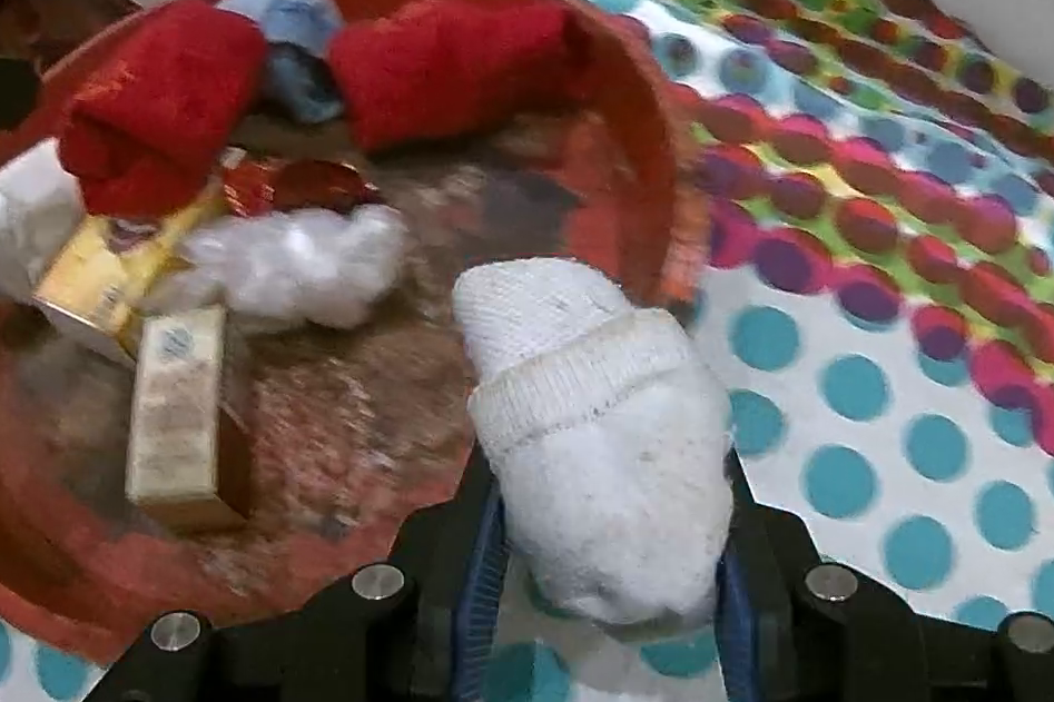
I'm trying to tell which is farther from the camera, the rolled white sock or the polka-dot cloth. Depth comparison of the rolled white sock and the polka-dot cloth: the farther is the polka-dot cloth.
closest to cam between the round red tray and the small tan box? When the round red tray and the small tan box are compared by distance to the camera, the closer is the small tan box.
Find the true width of the rolled white sock. (in centimeters) In reality, the rolled white sock is 3.7 centimeters wide.
